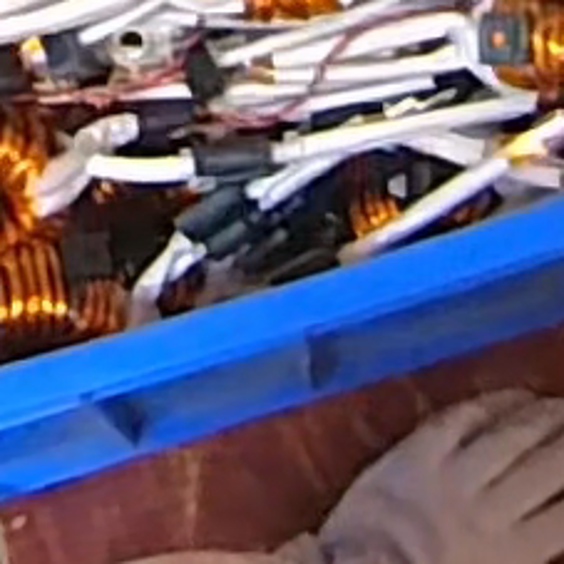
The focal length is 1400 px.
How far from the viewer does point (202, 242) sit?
0.611 meters

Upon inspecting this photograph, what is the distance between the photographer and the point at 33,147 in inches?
22.92

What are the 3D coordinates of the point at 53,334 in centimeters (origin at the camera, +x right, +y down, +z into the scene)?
(-9.2, 2.1, 57.2)

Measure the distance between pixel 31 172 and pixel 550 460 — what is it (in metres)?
0.292

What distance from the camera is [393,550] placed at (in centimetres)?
65.1

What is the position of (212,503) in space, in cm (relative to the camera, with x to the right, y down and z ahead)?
(-3.5, 11.1, 71.0)

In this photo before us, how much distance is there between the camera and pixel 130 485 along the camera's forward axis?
2.330 feet

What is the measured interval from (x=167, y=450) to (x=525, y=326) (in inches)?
7.48

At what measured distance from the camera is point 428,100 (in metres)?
0.587

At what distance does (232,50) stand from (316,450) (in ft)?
0.716

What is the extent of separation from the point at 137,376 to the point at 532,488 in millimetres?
227

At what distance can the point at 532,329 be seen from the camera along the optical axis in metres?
0.697

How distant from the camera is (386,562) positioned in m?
0.640

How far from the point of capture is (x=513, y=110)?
58.5 cm

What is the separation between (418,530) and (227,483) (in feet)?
0.353

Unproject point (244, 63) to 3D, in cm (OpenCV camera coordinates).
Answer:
(-1.6, -9.3, 60.0)

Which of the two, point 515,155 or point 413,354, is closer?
point 515,155

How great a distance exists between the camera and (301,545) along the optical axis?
0.643 m
